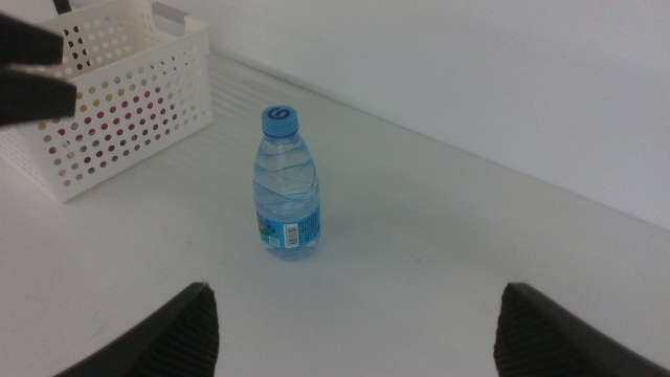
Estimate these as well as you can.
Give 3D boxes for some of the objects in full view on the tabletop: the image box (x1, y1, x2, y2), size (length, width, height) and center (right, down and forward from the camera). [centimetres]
1. clear plastic water bottle: [253, 106, 320, 260], [4.9, 4.4, 17.3], [-4.5, 1.2, 45.2] cm

